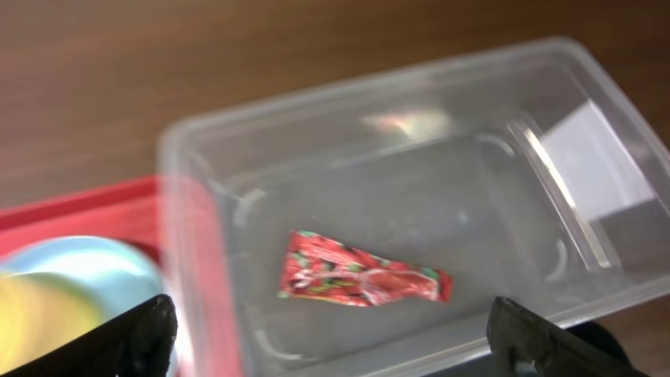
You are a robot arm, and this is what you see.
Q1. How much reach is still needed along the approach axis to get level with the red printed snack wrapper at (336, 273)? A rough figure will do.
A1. The red printed snack wrapper at (336, 273) is 6 inches ahead.

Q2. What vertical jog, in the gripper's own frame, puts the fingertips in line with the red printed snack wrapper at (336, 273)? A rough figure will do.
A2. The up/down offset of the red printed snack wrapper at (336, 273) from the tool axis, in the tool frame, is 4 inches down.

